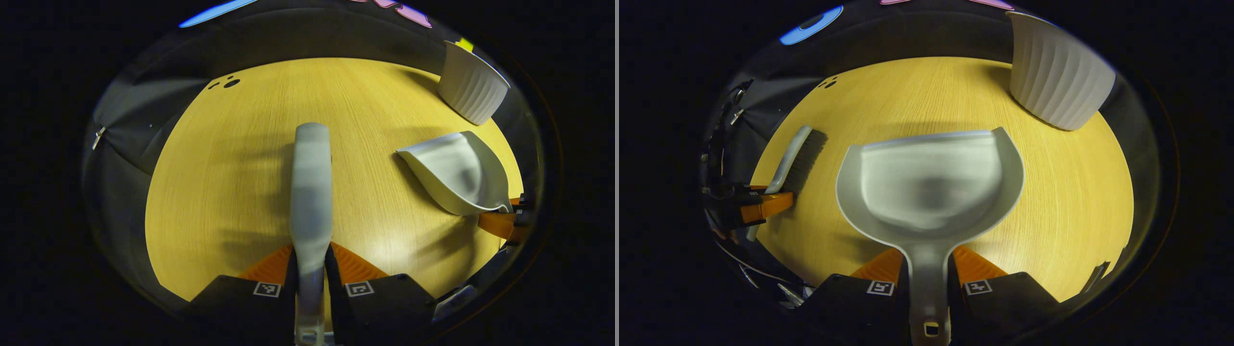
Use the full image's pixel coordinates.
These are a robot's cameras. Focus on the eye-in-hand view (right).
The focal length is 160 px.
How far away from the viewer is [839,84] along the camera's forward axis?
307 mm

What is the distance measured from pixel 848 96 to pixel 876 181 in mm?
252

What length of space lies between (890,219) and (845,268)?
99 millimetres

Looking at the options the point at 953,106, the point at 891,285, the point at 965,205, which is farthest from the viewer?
the point at 953,106

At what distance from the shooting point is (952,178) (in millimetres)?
166

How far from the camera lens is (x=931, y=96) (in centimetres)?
22.7

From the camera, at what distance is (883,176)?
0.585 feet

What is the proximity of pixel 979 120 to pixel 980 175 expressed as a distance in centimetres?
9.9

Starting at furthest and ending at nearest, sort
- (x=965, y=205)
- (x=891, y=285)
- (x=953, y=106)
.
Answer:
(x=953, y=106), (x=965, y=205), (x=891, y=285)

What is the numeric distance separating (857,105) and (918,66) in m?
0.196

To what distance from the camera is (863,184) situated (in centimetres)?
17.7

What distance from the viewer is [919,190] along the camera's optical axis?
0.547 ft

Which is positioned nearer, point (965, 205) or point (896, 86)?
point (965, 205)

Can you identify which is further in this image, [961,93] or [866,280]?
[961,93]

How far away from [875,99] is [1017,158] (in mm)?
257

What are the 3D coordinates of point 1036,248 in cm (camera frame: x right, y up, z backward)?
(12.5, -9.3, -12.6)

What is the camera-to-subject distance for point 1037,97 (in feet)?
0.504

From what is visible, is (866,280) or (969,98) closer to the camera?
(866,280)

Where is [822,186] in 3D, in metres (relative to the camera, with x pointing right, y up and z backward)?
(-0.148, -0.016, -0.179)

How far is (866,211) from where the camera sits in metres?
0.157

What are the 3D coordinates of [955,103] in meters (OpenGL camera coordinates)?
(0.046, 0.133, -0.216)

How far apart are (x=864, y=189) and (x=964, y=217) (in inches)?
4.78

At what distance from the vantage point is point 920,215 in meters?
0.155
